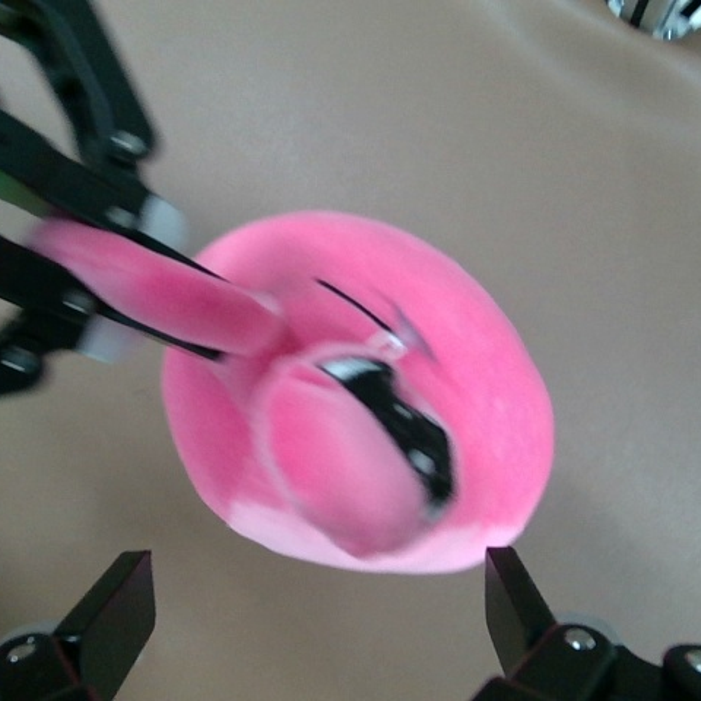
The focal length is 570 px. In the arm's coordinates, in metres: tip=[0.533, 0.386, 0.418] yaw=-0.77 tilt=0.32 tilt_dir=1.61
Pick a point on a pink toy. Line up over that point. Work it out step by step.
Pink toy: at (368, 427)
Going straight down, the gripper lands at: (341, 539)
Offset right in the image ~ 0.010 m
Offset up in the image ~ 0.037 m
Image right, in the arm's axes = (cos(yaw), sin(yaw)) = (cos(-0.77), sin(-0.77)) = (0.718, -0.696)
Image up, in the arm's axes = (-sin(yaw), cos(yaw)) = (0.696, 0.718)
Move = offset right * image right + offset up * image up = 0.010 * (0.718, -0.696) + 0.037 * (0.696, 0.718) = (0.033, 0.020) m
Target = tip + move = (0.533, 0.386) + (0.033, 0.020) = (0.566, 0.406) m
Length of the move = sqrt(0.033**2 + 0.020**2) = 0.039 m
Lined up to begin with (within 0.02 m)? 0.039 >= 0.02, so no
